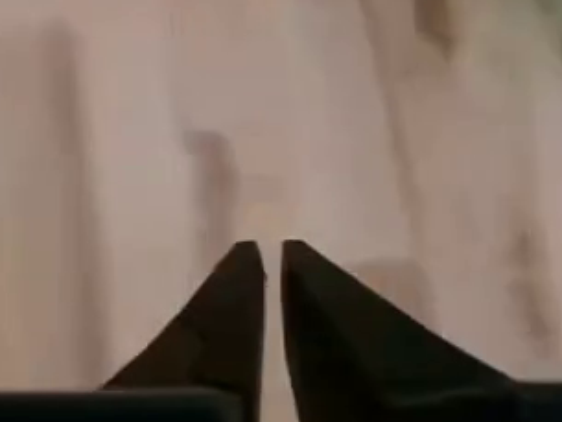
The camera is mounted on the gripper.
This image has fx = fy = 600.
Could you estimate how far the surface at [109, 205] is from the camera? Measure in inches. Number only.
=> 9.1
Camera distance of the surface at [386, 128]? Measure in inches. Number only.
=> 9.8
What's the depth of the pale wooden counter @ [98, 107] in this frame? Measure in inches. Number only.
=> 9.3
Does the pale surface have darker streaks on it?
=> Yes, brownish-pink ones
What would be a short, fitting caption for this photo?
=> Gripper above a blurry, pale streaked surface
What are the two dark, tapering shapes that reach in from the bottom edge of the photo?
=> Gripper fingers
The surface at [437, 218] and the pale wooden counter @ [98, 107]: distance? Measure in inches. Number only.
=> 5.7
